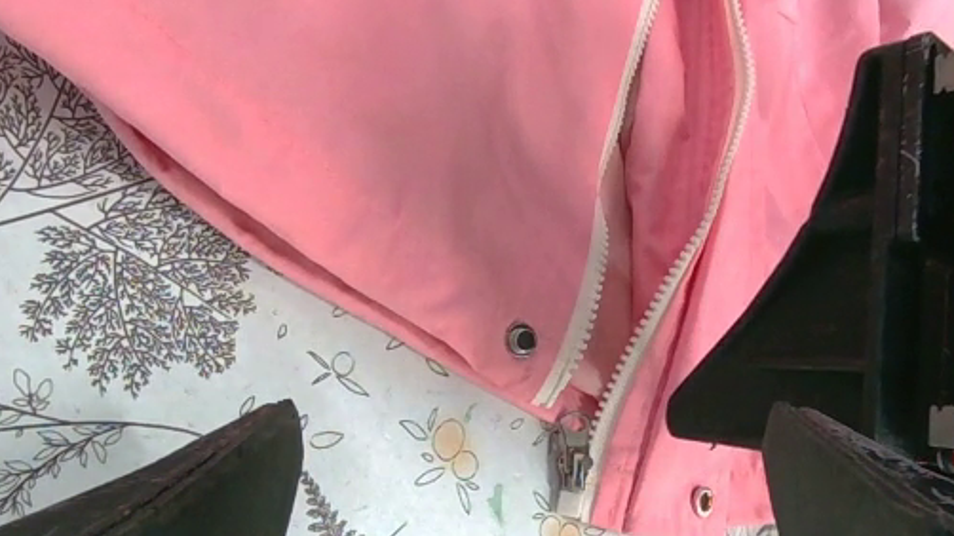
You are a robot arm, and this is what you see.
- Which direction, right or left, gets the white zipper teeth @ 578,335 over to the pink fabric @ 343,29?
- Left.
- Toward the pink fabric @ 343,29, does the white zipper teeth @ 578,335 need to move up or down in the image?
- Up.
